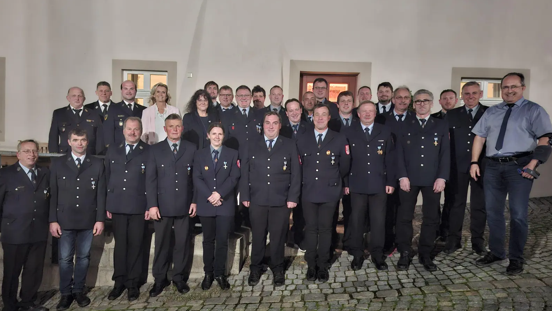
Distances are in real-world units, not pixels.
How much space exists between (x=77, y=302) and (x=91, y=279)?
0.55 meters

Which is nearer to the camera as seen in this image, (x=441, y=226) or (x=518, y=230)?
(x=518, y=230)

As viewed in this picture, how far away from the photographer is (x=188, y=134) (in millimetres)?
4785

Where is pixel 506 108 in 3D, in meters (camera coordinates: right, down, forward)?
(2.43, -0.49, 4.10)

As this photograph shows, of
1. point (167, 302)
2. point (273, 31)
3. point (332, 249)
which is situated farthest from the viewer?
point (273, 31)

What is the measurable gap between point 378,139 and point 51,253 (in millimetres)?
4003

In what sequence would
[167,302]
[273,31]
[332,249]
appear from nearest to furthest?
[167,302] < [332,249] < [273,31]

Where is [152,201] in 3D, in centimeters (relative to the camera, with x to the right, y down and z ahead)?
(-125, 46, 392)

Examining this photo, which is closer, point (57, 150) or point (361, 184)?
point (361, 184)

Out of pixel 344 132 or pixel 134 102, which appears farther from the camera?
pixel 134 102

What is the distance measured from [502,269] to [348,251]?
164 centimetres

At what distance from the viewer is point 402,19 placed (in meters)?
7.18

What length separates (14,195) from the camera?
3.73m

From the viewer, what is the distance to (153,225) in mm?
4286

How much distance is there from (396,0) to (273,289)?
5726mm

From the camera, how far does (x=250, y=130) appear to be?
502 cm

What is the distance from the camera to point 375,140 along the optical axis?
14.0 ft

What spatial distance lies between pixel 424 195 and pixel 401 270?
34.1 inches

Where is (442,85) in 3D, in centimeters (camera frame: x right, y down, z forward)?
(315, -131, 734)

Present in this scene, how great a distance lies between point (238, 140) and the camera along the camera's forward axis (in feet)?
16.4

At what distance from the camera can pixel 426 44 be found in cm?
726

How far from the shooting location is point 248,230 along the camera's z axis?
493cm

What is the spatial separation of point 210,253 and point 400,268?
82.0 inches
